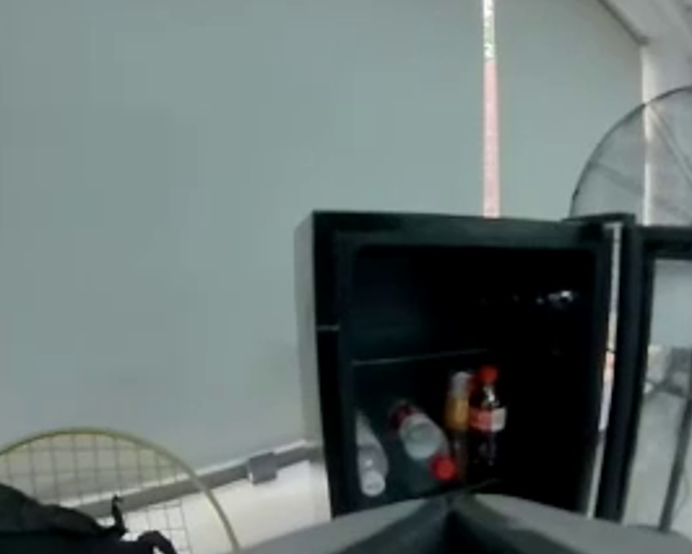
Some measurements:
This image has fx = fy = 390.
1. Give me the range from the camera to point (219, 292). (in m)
0.943 m
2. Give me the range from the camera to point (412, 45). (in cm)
112.1 cm
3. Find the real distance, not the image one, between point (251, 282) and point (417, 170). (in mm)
590 mm
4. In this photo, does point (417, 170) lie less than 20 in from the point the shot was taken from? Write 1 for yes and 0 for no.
0
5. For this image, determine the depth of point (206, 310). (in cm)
93.3 cm
